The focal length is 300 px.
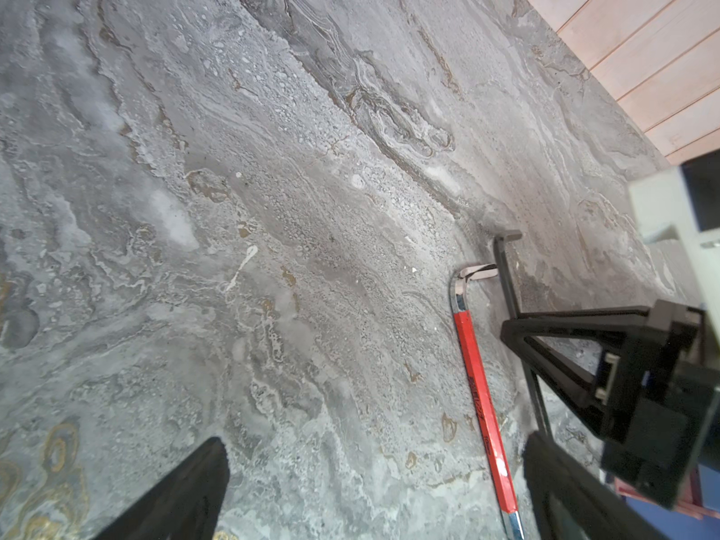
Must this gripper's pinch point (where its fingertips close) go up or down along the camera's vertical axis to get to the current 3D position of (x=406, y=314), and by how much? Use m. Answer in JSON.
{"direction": "up", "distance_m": 0.024}

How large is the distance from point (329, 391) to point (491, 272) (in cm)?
16.0

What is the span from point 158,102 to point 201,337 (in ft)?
0.408

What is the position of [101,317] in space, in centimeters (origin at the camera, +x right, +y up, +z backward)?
(-11.6, -2.0, -14.3)

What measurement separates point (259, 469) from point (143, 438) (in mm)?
53

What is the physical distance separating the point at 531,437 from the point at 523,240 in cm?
22.6

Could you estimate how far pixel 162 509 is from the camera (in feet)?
0.224

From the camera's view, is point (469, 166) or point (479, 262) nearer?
point (479, 262)

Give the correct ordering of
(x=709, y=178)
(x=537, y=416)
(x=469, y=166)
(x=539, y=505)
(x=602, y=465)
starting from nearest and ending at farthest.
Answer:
(x=539, y=505)
(x=709, y=178)
(x=602, y=465)
(x=537, y=416)
(x=469, y=166)

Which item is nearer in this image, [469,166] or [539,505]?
[539,505]

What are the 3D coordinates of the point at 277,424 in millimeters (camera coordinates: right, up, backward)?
(-43, -76, -159)

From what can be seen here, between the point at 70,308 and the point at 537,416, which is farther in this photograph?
the point at 537,416

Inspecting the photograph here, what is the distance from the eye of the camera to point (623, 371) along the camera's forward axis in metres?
0.146

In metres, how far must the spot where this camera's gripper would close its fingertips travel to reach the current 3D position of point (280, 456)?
0.086

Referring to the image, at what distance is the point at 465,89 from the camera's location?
29.4cm

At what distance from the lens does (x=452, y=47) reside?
0.302m

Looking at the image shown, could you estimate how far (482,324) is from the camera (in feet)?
0.762

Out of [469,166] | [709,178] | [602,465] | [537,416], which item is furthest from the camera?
[469,166]

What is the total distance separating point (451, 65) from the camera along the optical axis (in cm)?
29.4

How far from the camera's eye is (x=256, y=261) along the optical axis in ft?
0.576

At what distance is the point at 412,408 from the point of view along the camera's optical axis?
0.628 ft

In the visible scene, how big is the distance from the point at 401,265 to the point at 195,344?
0.431ft

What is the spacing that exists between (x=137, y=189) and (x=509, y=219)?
0.903ft

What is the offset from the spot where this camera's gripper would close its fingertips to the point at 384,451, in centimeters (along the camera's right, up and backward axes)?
(1.1, -4.8, -8.5)

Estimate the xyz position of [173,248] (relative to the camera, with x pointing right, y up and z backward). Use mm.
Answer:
(-95, 10, -161)

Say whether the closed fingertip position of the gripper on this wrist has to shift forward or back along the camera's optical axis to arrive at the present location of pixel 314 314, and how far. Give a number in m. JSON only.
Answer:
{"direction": "forward", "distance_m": 0.088}

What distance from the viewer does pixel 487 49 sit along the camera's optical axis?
1.074ft
